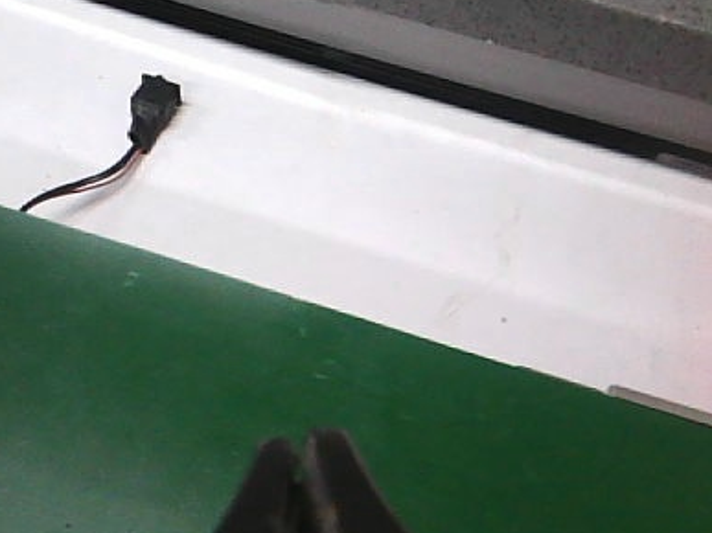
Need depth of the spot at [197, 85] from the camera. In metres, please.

~0.47 metres.

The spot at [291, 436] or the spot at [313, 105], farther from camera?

The spot at [313, 105].

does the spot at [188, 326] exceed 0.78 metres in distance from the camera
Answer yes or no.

No.

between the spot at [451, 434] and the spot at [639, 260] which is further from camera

The spot at [639, 260].

